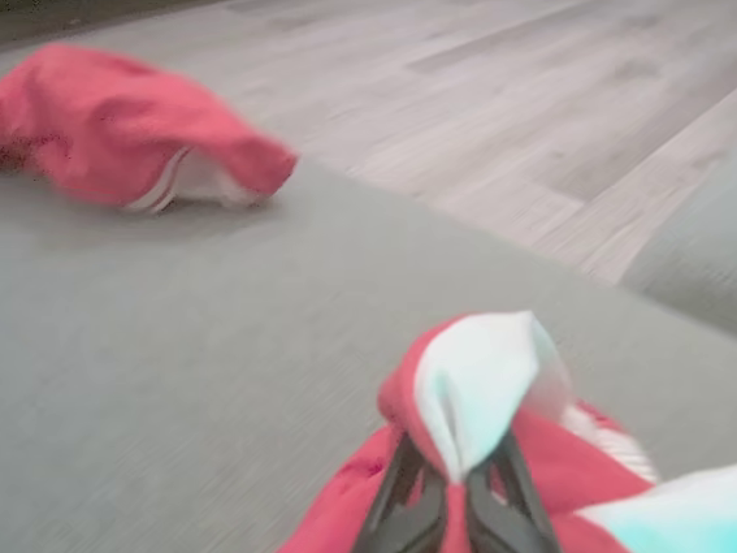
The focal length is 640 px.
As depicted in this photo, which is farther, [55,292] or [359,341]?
[55,292]

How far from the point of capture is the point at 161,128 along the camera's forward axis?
1.305ft

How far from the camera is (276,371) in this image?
30.5cm

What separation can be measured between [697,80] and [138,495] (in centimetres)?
195.4

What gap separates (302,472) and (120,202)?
0.766 feet

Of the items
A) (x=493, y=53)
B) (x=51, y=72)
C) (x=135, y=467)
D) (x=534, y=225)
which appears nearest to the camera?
(x=135, y=467)

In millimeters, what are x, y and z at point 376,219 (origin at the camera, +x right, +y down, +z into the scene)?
(6, -37, 437)

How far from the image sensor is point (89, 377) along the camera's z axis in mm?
308

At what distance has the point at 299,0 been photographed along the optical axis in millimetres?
2332

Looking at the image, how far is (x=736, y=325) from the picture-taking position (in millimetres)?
451

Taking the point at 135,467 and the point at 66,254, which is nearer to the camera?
the point at 135,467

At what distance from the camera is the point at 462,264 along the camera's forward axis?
390 millimetres

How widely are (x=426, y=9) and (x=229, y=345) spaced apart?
2.19 m

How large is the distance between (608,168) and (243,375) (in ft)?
4.01

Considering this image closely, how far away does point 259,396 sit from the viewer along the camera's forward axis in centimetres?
29.2

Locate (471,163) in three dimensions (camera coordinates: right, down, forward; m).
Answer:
(0.218, -0.235, 1.375)

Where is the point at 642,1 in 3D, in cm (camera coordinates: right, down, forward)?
(103.7, -103.5, 246.4)

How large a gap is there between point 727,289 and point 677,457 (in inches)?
9.97

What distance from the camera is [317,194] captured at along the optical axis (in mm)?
464

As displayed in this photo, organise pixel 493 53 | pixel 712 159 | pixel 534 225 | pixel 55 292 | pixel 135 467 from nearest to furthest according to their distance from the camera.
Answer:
pixel 135 467
pixel 55 292
pixel 534 225
pixel 712 159
pixel 493 53

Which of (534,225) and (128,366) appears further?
(534,225)

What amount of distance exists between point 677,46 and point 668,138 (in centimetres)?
74.0

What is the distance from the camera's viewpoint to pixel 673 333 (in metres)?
0.34
